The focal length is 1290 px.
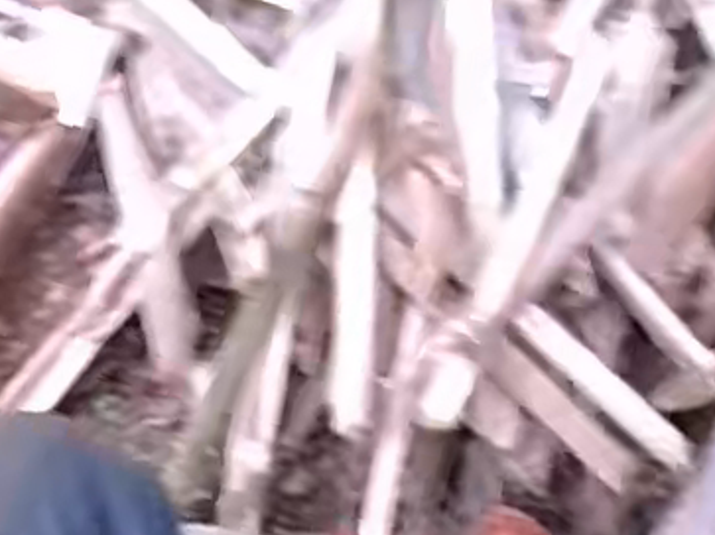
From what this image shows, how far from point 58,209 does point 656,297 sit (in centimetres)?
33.2

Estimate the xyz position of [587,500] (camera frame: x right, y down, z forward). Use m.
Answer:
(0.107, 0.109, 0.654)

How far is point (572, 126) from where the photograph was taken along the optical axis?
2.285ft

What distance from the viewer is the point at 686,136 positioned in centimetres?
72.2

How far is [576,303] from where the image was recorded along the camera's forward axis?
27.23 inches

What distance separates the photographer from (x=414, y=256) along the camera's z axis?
0.64 meters

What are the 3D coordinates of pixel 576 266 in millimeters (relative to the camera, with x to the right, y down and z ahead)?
(105, -2, 656)

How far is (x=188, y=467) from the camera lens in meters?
0.64

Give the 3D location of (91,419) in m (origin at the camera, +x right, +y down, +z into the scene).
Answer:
(-0.138, 0.078, 0.668)

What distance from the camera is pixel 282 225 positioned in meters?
0.64

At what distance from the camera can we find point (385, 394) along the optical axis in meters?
0.61

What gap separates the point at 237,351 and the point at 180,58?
6.47 inches

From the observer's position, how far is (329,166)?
644mm

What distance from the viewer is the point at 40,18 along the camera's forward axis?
0.84 m
